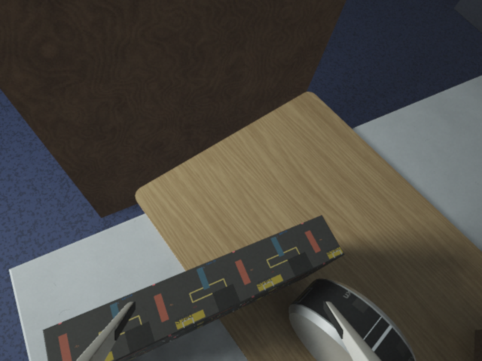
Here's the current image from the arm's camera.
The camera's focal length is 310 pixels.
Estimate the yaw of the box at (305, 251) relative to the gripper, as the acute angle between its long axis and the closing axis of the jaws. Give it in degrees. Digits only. 24
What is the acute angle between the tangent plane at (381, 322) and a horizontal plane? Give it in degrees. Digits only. 3
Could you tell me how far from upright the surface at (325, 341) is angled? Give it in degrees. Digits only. 0
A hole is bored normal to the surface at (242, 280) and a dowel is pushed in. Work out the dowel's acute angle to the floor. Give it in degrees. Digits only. 90
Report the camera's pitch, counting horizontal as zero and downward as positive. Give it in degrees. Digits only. 62
